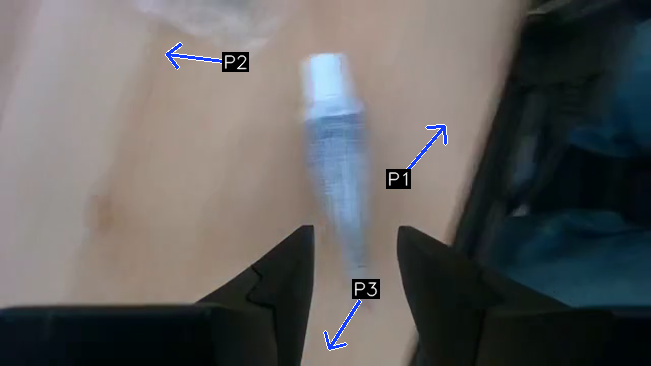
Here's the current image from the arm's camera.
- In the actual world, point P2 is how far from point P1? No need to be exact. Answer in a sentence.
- distance from point P2 to point P1 is roughly 12 centimeters
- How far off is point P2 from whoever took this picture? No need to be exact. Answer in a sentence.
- Point P2 appears at a camera distance of 14 centimeters.
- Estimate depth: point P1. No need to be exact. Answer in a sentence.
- The depth of point P1 is 15 centimeters.
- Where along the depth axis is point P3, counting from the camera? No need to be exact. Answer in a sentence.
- The range from the camera to point P3 is 15 centimeters.
